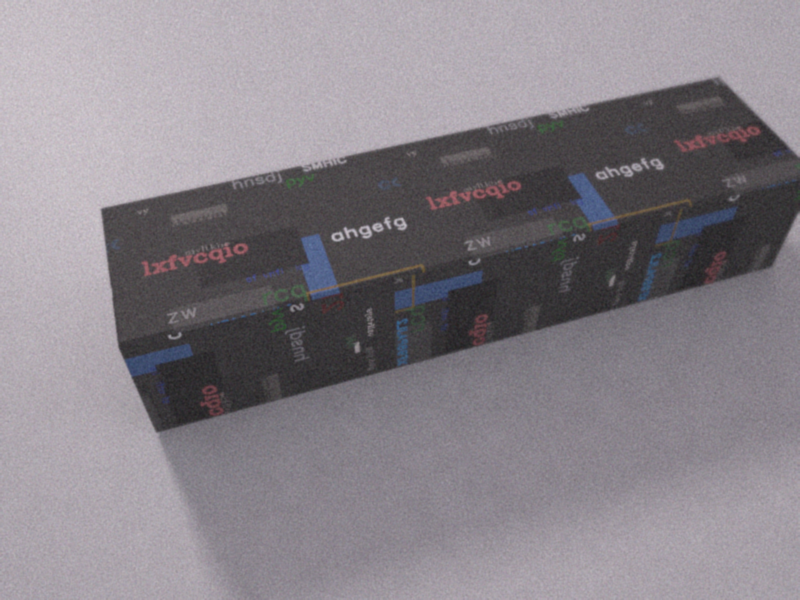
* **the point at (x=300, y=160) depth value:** 28 centimetres.
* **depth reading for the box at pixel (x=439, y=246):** 20 centimetres.
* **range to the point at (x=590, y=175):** 21 centimetres.
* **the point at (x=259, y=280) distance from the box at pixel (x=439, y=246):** 4 centimetres.
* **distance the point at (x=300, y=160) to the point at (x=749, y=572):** 18 centimetres.
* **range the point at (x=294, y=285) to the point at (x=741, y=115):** 14 centimetres.
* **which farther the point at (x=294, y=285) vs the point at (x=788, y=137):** The point at (x=788, y=137).
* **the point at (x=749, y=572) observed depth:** 18 centimetres.
